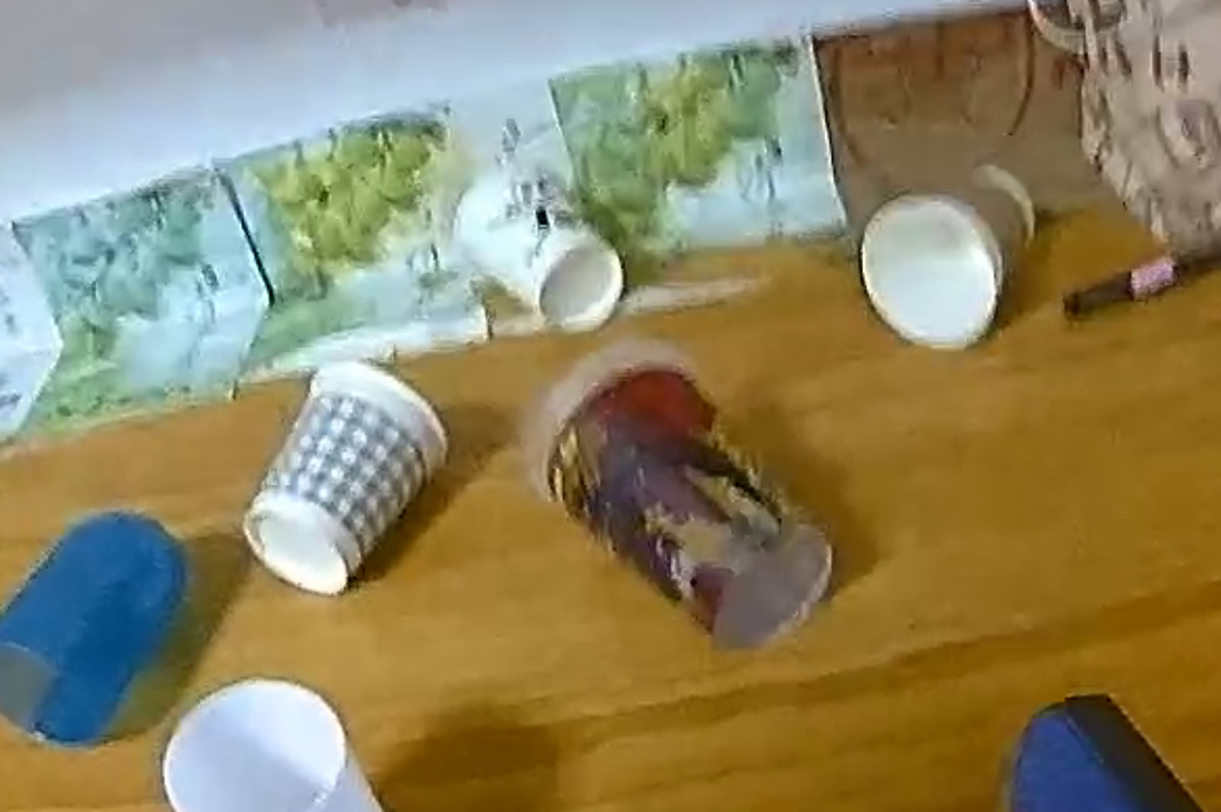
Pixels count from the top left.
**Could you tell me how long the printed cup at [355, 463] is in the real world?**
10.2 centimeters

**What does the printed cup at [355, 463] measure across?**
6.1 centimeters

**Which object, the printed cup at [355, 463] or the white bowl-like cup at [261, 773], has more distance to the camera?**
the printed cup

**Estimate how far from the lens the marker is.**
57.6 centimeters

